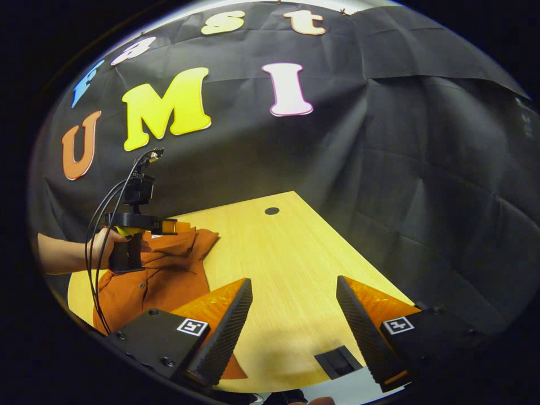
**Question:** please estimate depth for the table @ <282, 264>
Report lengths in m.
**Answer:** 0.399m

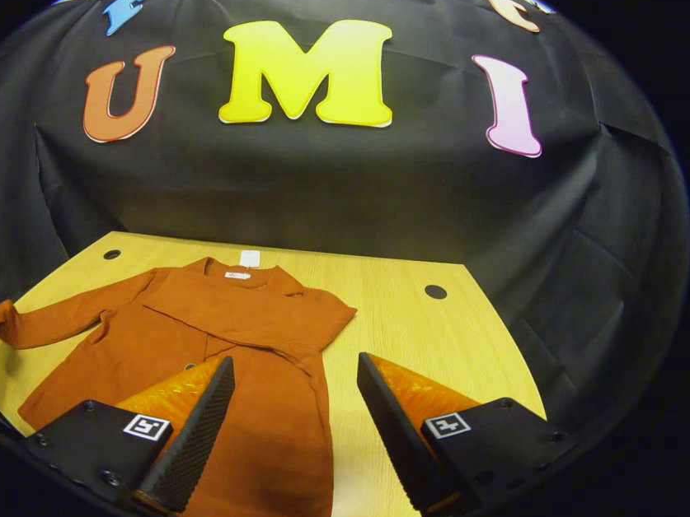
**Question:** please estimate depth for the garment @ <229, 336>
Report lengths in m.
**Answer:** 0.372m

